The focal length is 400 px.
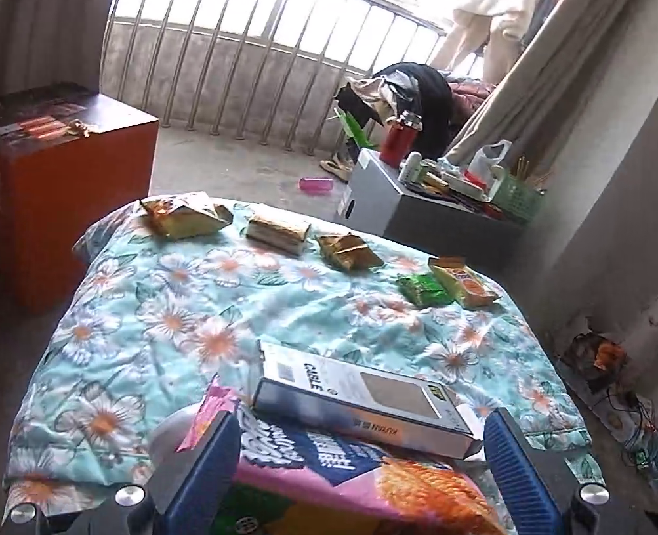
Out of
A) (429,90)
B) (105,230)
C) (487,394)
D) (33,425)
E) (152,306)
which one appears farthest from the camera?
(429,90)

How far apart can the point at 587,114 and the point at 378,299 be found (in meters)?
1.335

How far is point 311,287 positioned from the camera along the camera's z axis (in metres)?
0.438

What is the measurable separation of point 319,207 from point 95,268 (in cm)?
146.3

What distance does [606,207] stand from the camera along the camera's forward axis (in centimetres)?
118.5

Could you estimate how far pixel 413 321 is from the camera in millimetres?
453

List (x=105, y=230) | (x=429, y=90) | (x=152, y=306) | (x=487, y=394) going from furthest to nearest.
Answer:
(x=429, y=90)
(x=105, y=230)
(x=487, y=394)
(x=152, y=306)

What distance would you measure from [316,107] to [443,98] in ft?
2.904

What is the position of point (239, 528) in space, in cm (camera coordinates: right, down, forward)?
(-4.7, 12.6, 16.5)

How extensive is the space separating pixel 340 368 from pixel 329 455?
0.406ft

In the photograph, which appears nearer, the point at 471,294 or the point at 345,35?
the point at 471,294

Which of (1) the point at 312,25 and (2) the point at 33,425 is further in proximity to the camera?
(1) the point at 312,25

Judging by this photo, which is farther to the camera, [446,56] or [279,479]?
[446,56]

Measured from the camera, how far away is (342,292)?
45.0 cm

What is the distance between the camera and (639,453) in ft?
3.479

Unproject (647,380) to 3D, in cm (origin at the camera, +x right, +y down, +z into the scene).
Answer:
(138.6, 45.5, 130.1)

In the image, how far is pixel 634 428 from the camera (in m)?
1.098

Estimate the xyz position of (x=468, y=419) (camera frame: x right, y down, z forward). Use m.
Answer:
(0.133, 0.144, 0.350)

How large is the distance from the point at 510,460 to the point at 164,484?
0.084m

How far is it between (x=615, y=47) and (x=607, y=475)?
5.175 ft

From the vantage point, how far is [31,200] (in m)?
0.670

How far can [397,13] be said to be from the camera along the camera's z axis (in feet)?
6.265

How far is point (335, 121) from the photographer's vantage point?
229.1 cm
